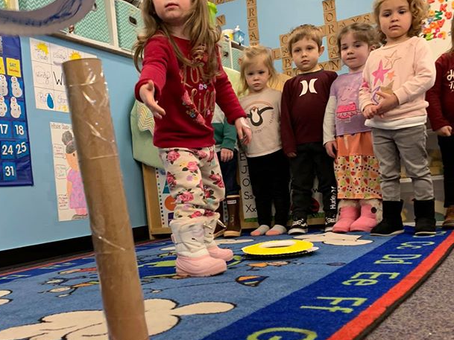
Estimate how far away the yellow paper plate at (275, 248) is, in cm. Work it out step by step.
Endpoints: (241, 250), (316, 246)
Physical span ≈ 20.5 cm
Apparent span = √((316 − 241)² + (250 − 246)²) = 75 px
Focal length ≈ 520 px
Depth = focal length × physical span ÷ apparent span = 520 × 20.5 ÷ 75 = 142.1 cm
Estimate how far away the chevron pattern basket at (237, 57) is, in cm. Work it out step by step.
Endpoints: (238, 44), (232, 68)
Physical span ≈ 16.1 cm
Apparent span = √((238 − 232)² + (68 − 44)²) = 25 px
Depth = focal length × physical span ÷ apparent span = 520 × 16.1 ÷ 25 = 334.9 cm
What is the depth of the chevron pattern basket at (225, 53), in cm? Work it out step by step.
Endpoints: (224, 39), (225, 67)
Physical span ≈ 17.4 cm
Apparent span = √((225 − 224)² + (67 − 39)²) = 28 px
Depth = focal length × physical span ÷ apparent span = 520 × 17.4 ÷ 28 = 323.1 cm
